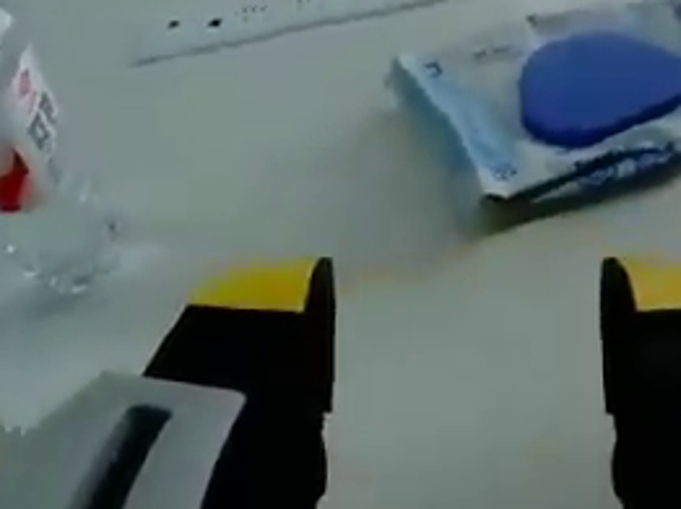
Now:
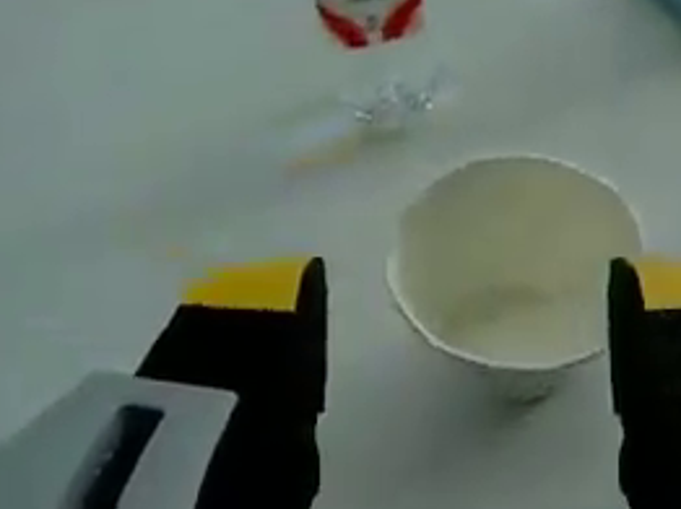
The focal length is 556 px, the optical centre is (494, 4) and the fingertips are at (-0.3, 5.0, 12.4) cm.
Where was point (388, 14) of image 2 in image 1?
out of view
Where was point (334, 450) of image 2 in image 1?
out of view
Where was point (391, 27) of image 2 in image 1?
[2, 199]
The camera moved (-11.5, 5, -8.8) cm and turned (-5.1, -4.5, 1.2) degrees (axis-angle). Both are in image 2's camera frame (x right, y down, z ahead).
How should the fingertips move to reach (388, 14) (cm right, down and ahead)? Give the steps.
Same point in image 1: out of view, so can't triangulate
Depth by eye ≈ 24.8 cm
Right of the camera = (x - centre x) * depth / focal length = (388 - 494) * 24.8 / 556 = -4.7 cm
Down from the camera = (y - centre y) * depth / focal length = (14 - 4) * 24.8 / 556 = 0.4 cm
Offset = (right, down, depth) - fingertips = (-4.7, 0.4, 24.8) - (-0.3, 5.0, 12.4) = (-4.4, -4.6, 12.4) cm
Is that point where the fingertips would close? no
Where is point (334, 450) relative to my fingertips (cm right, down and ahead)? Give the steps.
Same point in image 1: out of view, so can't triangulate
Depth by eye ≈ 15.9 cm
Right of the camera ≈ -6.3 cm
Down from the camera ≈ 17.6 cm
Offset = (right, down, depth) - fingertips = (-6.3, 17.6, 15.9) - (-0.3, 5.0, 12.4) = (-6.0, 12.6, 3.5) cm
Is that point where the fingertips would close? no
